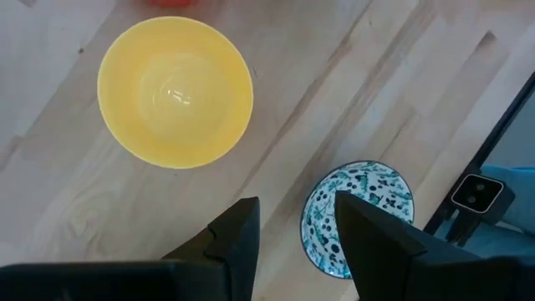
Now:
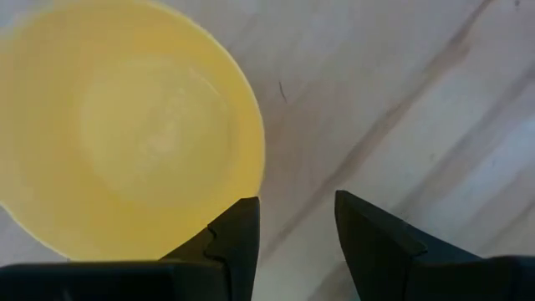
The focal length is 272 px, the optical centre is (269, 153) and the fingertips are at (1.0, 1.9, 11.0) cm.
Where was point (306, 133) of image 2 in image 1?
[269, 97]
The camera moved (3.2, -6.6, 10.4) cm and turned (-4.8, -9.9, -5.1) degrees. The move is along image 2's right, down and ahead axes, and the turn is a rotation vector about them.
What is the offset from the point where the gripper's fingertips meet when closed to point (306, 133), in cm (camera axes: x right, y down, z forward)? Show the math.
Match in image 1: (269, 97)
Lens distortion: small
Corrected for the turn = (269, 97) rotated by (4.8, 9.9, 5.1) degrees = (323, 74)
Parallax in y = 74 − 133 = -59 px
Pixels from centre = 74 − 153 = -79 px
Depth = (focal length × move down − pixels from centre × move ahead) ÷ parallax = (272 × (-6.6) − (-79) × 10.4) ÷ (-59) = (-1795.2 − (-821.6)) ÷ (-59) = -973.6 ÷ (-59) = 16.5 cm
Right of the camera = (x − centre x) × depth ÷ focal length = (306 − 269) × 16.5 ÷ 272 = 2.2 cm
Down from the camera = (y − centre y) × depth ÷ focal length = (133 − 153) × 16.5 ÷ 272 = -1.2 cm
Offset = (right, down, depth) − fingertips = (2.2, -1.2, 16.5) − (1.0, 1.9, 11.0) = (1.2, -3.1, 5.5) cm
Would the fingertips close on that exact spot? no
